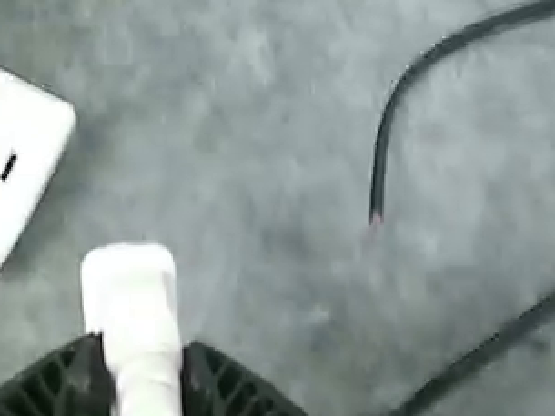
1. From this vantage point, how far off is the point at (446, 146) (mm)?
About 241 millimeters.
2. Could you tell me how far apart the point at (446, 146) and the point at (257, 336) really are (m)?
About 0.078 meters.
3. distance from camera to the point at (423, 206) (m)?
About 0.237 meters.
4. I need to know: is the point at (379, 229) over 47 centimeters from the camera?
No.
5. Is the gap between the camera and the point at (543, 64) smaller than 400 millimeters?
Yes.
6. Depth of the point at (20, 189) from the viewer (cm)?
About 18.8 centimeters.
